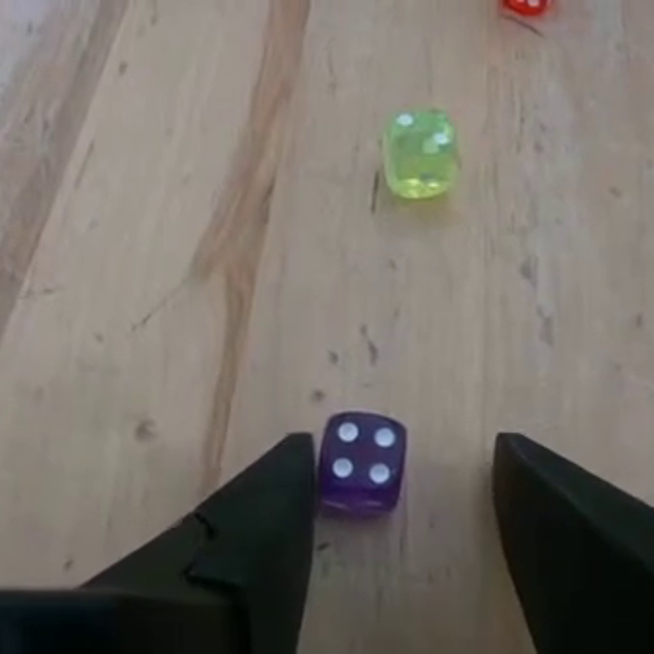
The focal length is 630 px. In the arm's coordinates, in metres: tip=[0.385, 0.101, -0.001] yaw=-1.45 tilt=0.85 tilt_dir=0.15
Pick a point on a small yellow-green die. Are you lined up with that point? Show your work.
Small yellow-green die: at (420, 150)
Where the gripper would land if lowered vertically: (401, 459)
Error right in the picture ≈ 0.006 m
Error up in the picture ≈ 0.062 m
Picture right, in the arm's axes = (cos(yaw), sin(yaw)) = (cos(-1.45), sin(-1.45)) = (0.121, -0.993)
Picture up, in the arm's axes = (-sin(yaw), cos(yaw)) = (0.993, 0.121)
Move = error right × picture right + error up × picture up = 0.006 × (0.121, -0.993) + 0.062 × (0.993, 0.121) = (0.062, 0.002) m
Target = tip + move = (0.385, 0.101) + (0.062, 0.002) = (0.447, 0.103) m
Length of the move = √(0.062² + 0.002²) = 0.062 m
Lined up (within 0.02 m)? 0.062 ≥ 0.02, so no
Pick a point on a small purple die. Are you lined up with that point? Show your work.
Small purple die: at (361, 466)
Where the gripper would land if lowered vertically: (401, 459)
Error right in the picture ≈ -0.006 m
Error up in the picture ≈ -0.003 m
Picture right, in the arm's axes = (cos(yaw), sin(yaw)) = (cos(-1.45), sin(-1.45)) = (0.121, -0.993)
Picture up, in the arm's axes = (-sin(yaw), cos(yaw)) = (0.993, 0.121)
Move = error right × picture right + error up × picture up = -0.006 × (0.121, -0.993) + (-0.003) × (0.993, 0.121) = (-0.004, 0.006) m
Target = tip + move = (0.385, 0.101) + (-0.004, 0.006) = (0.381, 0.107) m
Length of the move = √((-0.004)² + 0.006²) = 0.007 m
Lined up (within 0.02 m)? 0.007 < 0.02, so yes
